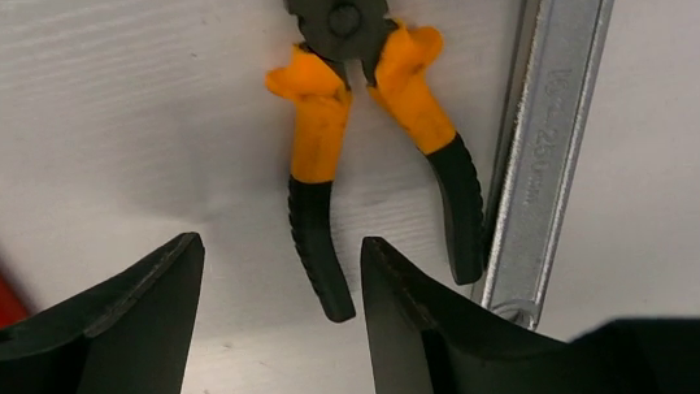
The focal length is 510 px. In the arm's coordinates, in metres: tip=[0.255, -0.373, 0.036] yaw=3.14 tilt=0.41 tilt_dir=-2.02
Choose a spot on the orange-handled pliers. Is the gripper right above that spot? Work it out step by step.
Orange-handled pliers: at (337, 37)
Going straight down, the gripper lands at: (274, 223)
Gap right in the picture ≈ 0.015 m
Gap up in the picture ≈ 0.060 m
Picture right, in the arm's axes = (cos(yaw), sin(yaw)) = (cos(3.14), sin(3.14)) = (-1.000, 0.002)
Picture up, in the arm's axes = (-sin(yaw), cos(yaw)) = (-0.002, -1.000)
Move = gap right × picture right + gap up × picture up = 0.015 × (-1.000, 0.002) + 0.060 × (-0.002, -1.000) = (-0.015, -0.060) m
Goal = tip + move = (0.255, -0.373) + (-0.015, -0.060) = (0.240, -0.433) m
Distance to move = √((-0.015)² + (-0.060)²) = 0.062 m
Lined up (within 0.02 m)? 0.062 ≥ 0.02, so no
